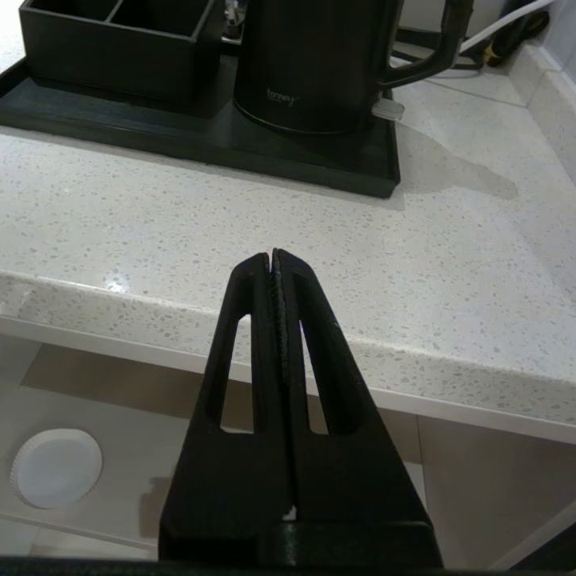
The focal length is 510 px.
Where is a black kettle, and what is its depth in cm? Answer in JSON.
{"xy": [318, 70], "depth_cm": 41.7}
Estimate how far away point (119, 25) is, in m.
0.434
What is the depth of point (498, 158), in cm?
47.5
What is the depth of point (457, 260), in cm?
35.6
